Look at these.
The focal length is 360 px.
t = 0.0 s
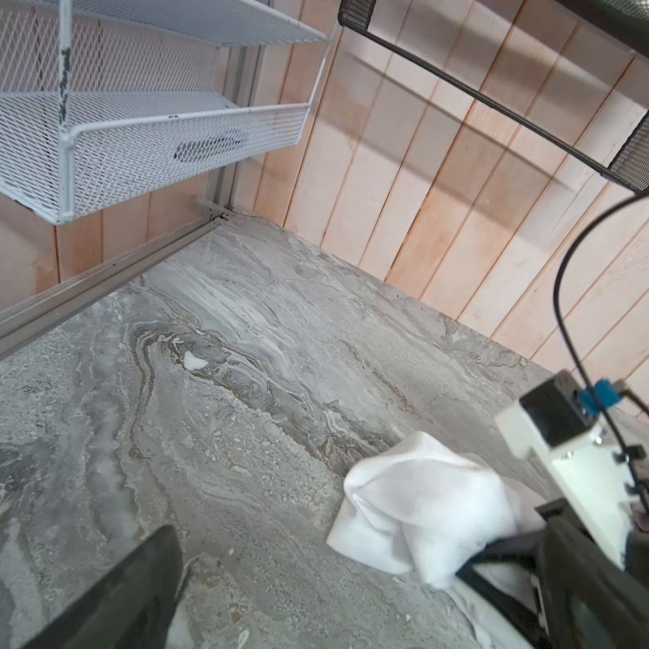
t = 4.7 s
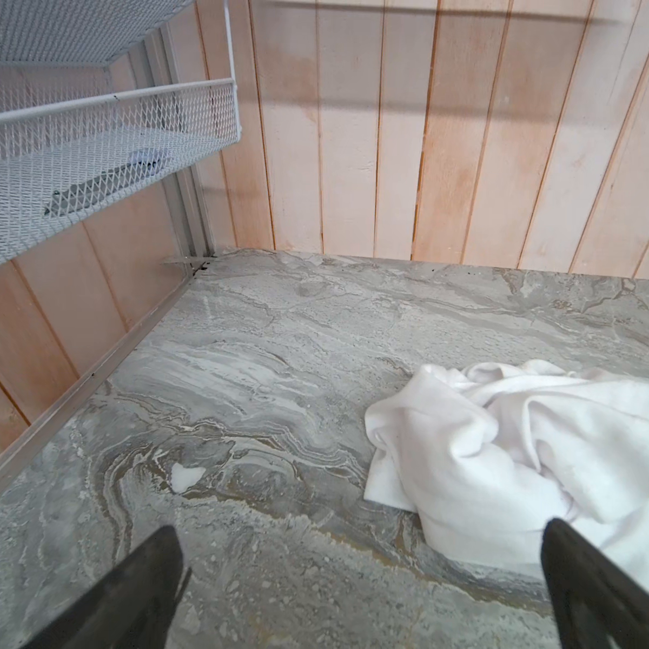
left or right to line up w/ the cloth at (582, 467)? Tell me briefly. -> For the cloth at (582, 467), it's right.
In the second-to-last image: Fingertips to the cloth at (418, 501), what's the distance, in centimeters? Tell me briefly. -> Estimated at 15 cm.
